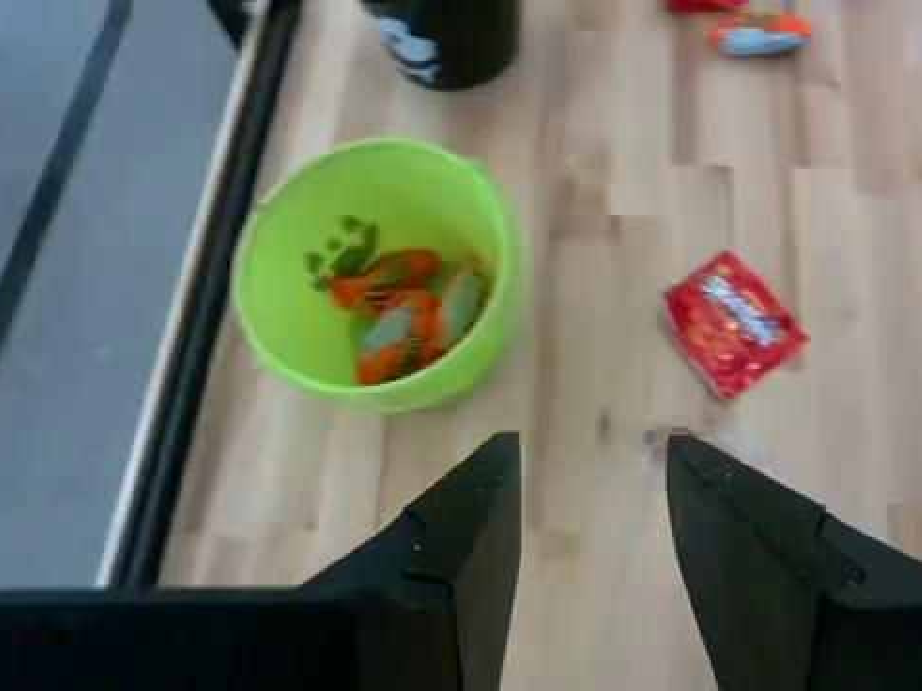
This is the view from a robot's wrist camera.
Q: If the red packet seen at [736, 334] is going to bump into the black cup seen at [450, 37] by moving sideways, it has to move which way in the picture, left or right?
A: Left
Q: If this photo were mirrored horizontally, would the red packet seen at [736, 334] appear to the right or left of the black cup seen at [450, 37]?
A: Left
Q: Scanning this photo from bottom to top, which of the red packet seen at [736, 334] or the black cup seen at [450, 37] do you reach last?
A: The black cup
